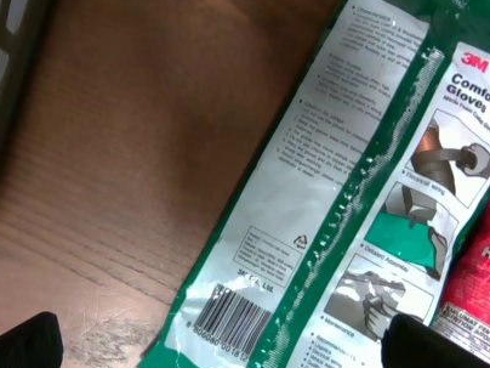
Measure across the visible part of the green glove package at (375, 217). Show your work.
Physical size ~ 12.7 cm
Endpoints: (258, 153), (450, 259)
Apparent size = sqrt((450 - 258)**2 + (259 - 153)**2) = 219 px
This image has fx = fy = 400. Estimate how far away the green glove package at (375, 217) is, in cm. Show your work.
Depth = focal length * physical size / apparent size = 400 * 12.7 / 219 = 23.2 cm
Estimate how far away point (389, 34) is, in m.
0.234
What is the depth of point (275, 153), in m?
0.232
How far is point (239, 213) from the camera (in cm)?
23.1
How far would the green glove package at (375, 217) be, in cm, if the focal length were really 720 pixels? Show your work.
Depth = focal length * physical size / apparent size = 720 * 12.7 / 219 = 41.8 cm
